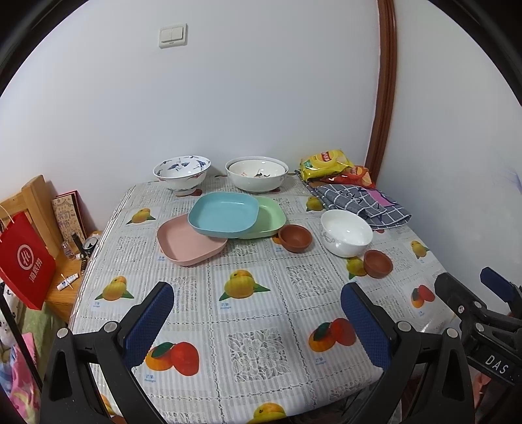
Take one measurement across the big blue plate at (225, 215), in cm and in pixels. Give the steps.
True span ≈ 14.5 cm
Edges: (190, 212), (257, 217)
Apparent span = √((257 - 190)² + (217 - 212)²) = 67 px
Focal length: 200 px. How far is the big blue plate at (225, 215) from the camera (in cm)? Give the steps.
Depth = focal length · true span / apparent span = 200 · 14.5 / 67 = 43.3 cm
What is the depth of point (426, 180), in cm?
51.6
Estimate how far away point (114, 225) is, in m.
0.446
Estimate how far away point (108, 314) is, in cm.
25.7
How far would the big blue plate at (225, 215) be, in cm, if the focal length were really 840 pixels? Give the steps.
Depth = focal length · true span / apparent span = 840 · 14.5 / 67 = 181.8 cm
